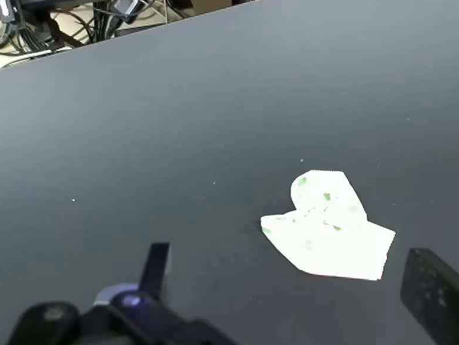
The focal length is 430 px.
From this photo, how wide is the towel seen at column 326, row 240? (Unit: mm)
Around 122 millimetres, I'd say.
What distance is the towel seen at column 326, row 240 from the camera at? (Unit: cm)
The depth is 59.8 centimetres.
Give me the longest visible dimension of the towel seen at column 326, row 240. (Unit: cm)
Maybe 17.7 centimetres.
